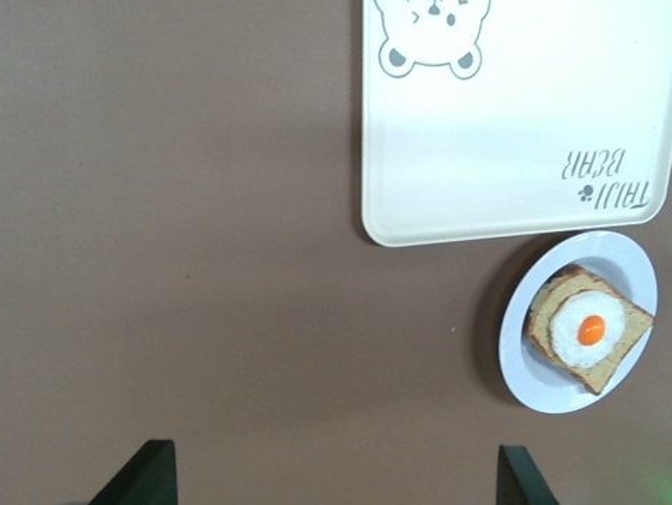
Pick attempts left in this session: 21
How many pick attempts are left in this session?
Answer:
There are 21 pick attempts left in this session.
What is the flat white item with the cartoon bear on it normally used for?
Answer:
It looks like a tray, which is normally used for carrying or serving food and drinks.
Determine whether the plate at (523, 346) is positioned at a distance of less than 30 cm from the camera.
Answer:
no
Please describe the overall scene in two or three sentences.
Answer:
The camera looks down on a plain brown surface with most of its items on the right side. A white tray with a cartoon bear drawing and some lettering is partly in view at the top, and below it is a white dish holding bread topped with a fried egg. Two dark gripper tips show at the bottom edge.
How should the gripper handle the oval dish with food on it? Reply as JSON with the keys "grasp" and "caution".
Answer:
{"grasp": "Grip the rim at a spot clear of the food", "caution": "Keep it level and move slowly so nothing slides off"}
